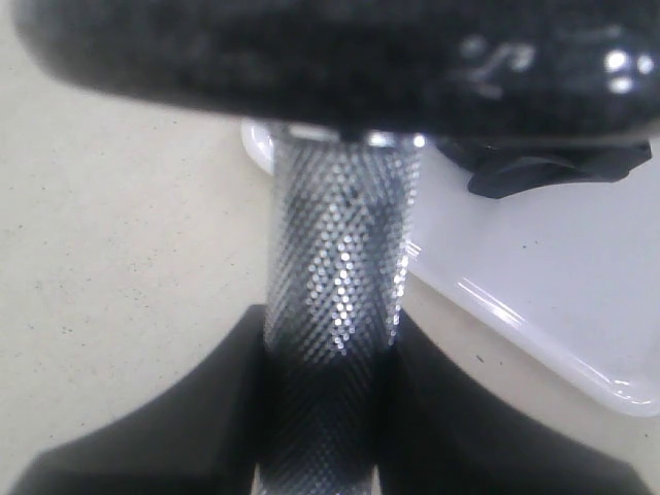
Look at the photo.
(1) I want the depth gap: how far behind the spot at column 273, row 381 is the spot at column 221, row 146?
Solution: Roughly 20.3 cm.
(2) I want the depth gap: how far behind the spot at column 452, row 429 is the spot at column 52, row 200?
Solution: Roughly 21.0 cm.
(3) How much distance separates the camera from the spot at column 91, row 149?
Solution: 29.5 cm from the camera.
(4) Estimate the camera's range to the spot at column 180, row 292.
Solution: 25.8 cm or so.
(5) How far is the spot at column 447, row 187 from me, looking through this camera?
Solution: It's about 29.3 cm away.
